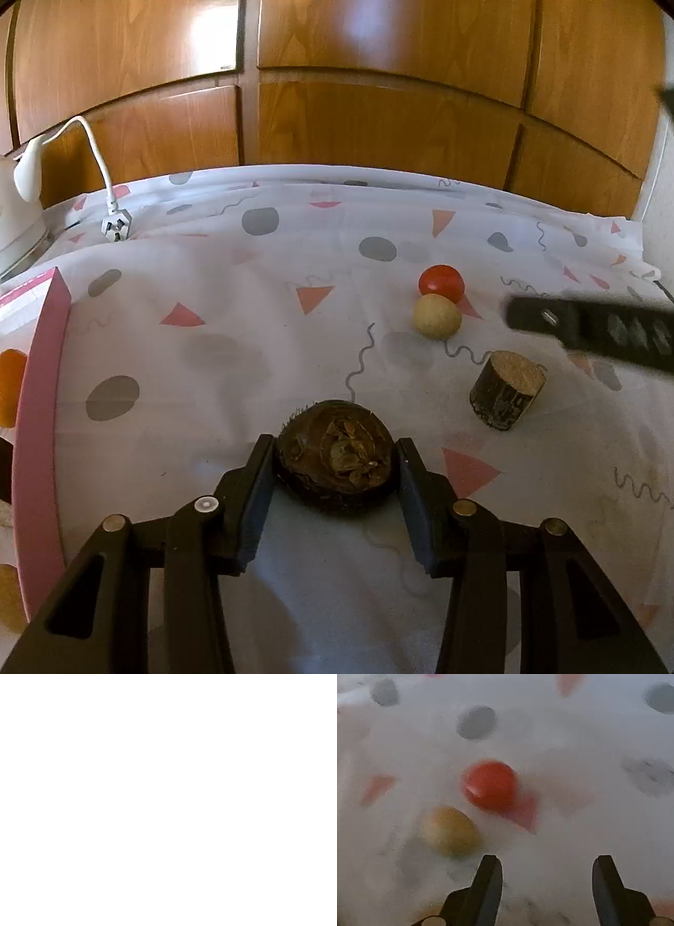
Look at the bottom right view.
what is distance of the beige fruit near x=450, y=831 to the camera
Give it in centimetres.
15.6 centimetres or so.
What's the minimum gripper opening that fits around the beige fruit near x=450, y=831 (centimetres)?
It's about 3.1 centimetres across.
